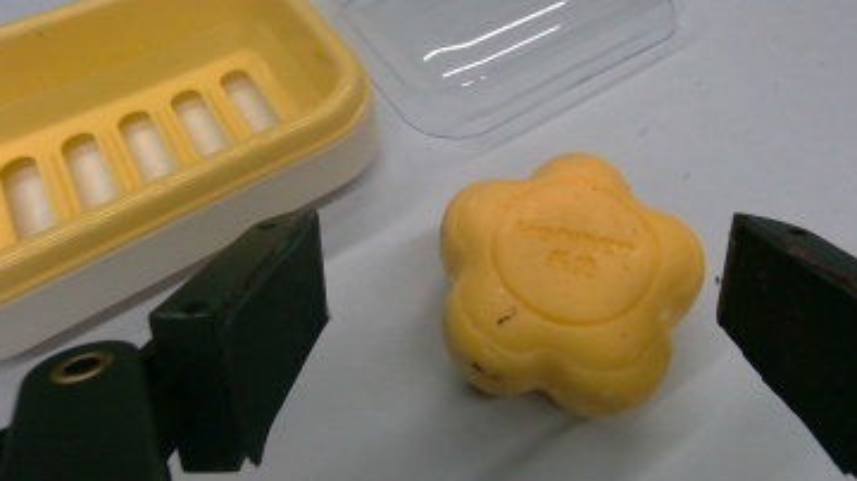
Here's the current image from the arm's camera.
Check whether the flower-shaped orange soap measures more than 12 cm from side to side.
no

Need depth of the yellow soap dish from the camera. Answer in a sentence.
The depth is 16.6 cm.

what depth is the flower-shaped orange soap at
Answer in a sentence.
The depth is 11.1 cm.

